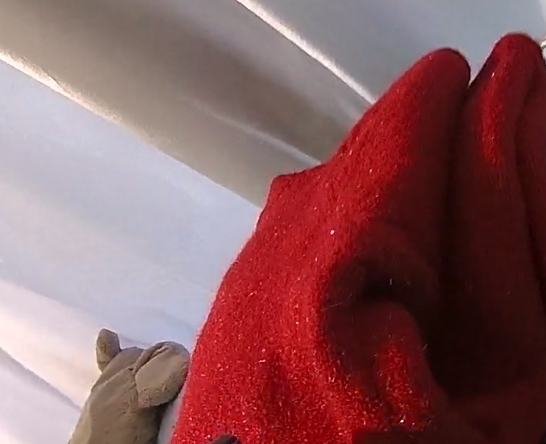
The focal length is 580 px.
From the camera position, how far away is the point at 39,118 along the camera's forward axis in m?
0.532

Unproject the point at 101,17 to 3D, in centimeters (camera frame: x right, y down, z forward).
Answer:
(-14.5, -17.0, 44.4)

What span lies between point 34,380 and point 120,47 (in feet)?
2.053

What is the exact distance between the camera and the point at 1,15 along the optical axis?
43.6 cm

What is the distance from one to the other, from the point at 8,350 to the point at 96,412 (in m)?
0.209

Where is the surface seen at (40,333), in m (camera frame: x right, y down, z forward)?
(-0.367, 0.158, 0.843)

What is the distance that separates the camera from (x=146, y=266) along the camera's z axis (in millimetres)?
683

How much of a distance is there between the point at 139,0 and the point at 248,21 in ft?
0.296

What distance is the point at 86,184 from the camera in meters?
0.589

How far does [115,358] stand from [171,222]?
0.330 metres

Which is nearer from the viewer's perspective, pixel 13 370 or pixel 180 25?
pixel 180 25

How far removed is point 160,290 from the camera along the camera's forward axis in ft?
2.346

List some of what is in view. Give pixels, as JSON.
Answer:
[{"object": "garment", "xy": [416, 314]}]

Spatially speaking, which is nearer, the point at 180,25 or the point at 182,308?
the point at 180,25

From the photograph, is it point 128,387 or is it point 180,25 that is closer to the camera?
point 180,25

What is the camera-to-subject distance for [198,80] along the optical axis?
47.8 centimetres

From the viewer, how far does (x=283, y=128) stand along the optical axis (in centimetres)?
50.4

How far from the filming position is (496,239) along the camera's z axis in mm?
178
